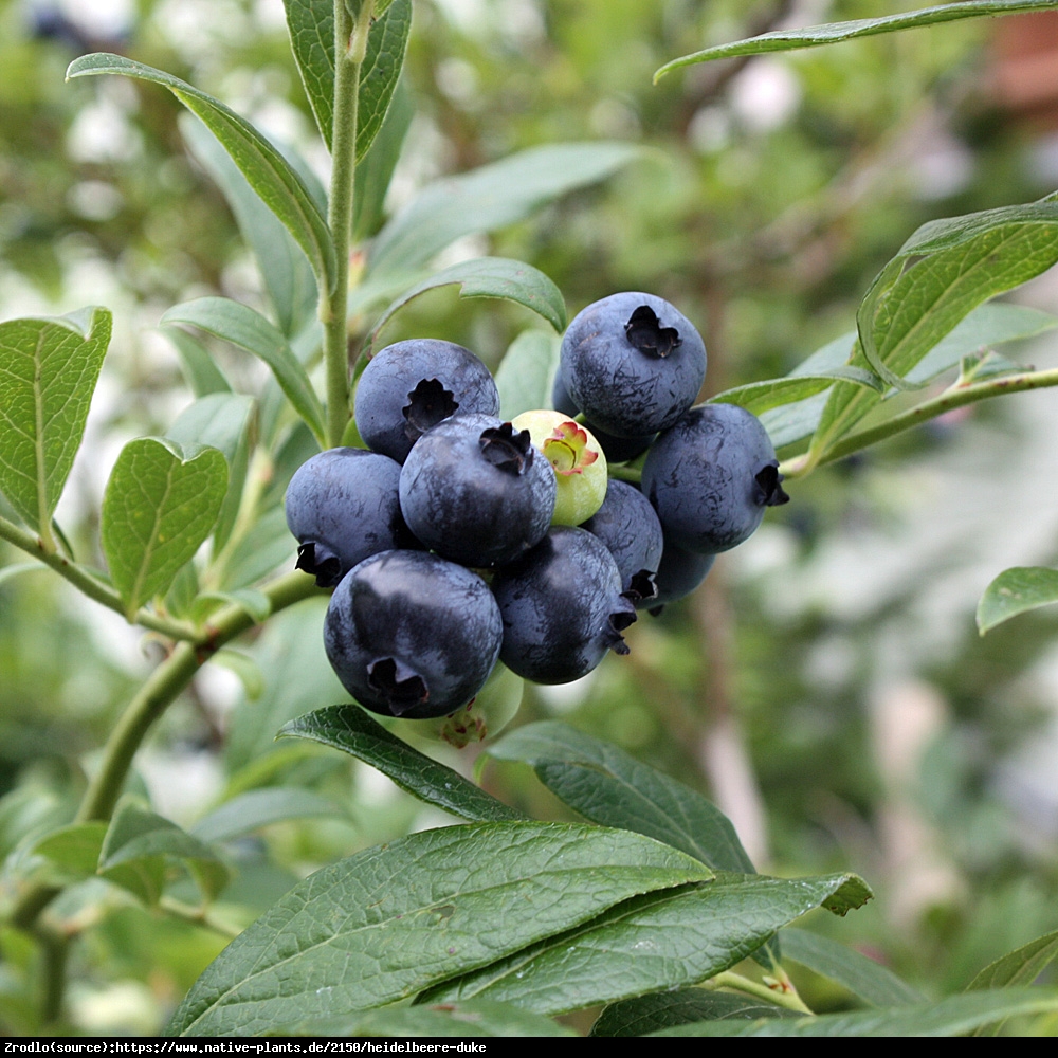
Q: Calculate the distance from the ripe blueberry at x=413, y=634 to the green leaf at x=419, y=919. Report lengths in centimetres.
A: Approximately 2.8 cm.
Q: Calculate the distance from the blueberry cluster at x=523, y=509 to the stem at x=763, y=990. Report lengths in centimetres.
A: Approximately 6.5 cm.
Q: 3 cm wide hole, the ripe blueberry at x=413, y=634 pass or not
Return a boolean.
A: True
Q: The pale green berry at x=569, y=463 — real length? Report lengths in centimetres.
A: Approximately 1.3 cm.
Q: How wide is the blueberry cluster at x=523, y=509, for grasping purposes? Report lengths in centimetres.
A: Approximately 4.9 cm.
